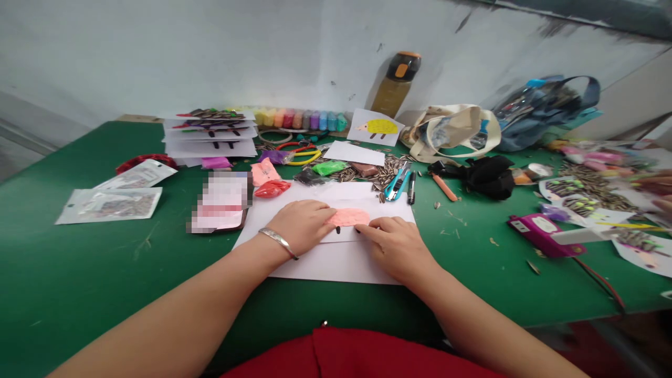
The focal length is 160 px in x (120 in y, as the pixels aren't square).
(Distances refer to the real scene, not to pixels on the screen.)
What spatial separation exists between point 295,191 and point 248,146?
0.193 meters

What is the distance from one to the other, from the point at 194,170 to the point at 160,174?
51mm

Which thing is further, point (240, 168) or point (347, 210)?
point (240, 168)

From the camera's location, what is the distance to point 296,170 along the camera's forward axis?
1.258 ft

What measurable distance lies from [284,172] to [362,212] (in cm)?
21.5

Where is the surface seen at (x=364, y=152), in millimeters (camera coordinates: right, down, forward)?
(82, -131, 437)

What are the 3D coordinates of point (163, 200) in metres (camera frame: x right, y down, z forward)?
(-0.303, 0.026, 0.288)

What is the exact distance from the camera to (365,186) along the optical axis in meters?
0.361

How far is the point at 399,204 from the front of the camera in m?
0.340

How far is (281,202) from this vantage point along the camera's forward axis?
0.309m

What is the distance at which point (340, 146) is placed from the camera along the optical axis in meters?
0.446

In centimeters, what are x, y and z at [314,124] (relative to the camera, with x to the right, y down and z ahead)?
(-5.7, -23.9, 45.6)

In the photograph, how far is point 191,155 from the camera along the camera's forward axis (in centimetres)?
33.2

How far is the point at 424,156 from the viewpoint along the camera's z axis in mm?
447

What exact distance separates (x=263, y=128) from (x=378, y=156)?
0.336 m

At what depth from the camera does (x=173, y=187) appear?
308 mm

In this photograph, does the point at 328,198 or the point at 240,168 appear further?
the point at 240,168

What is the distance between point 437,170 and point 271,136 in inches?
17.64

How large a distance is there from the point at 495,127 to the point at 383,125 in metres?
0.272

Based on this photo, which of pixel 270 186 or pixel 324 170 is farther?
pixel 324 170

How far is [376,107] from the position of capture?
434 mm
